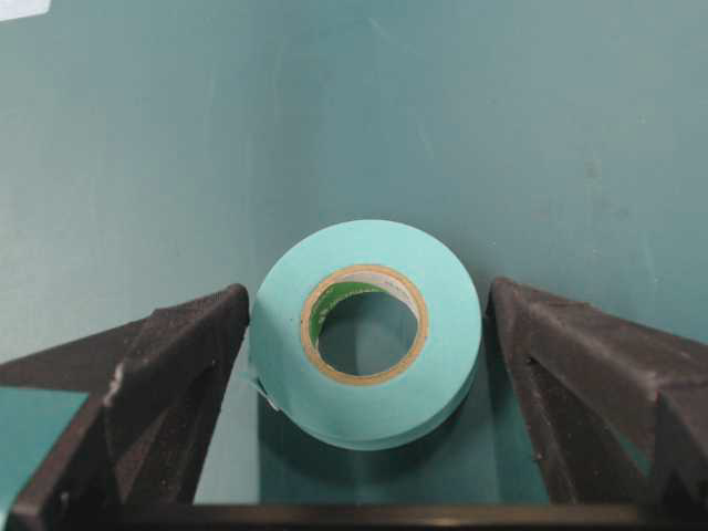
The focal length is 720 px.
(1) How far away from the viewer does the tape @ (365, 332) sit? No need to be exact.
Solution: 7 inches.
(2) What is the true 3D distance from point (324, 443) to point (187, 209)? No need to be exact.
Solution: 3 inches.
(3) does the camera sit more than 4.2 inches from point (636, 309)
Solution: Yes.
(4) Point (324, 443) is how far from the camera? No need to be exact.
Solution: 7 inches.
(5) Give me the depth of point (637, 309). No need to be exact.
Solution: 7 inches.
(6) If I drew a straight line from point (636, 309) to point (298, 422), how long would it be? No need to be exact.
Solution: 3 inches.
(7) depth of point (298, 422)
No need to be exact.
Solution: 6 inches.
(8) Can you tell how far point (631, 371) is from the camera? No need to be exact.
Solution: 4 inches.
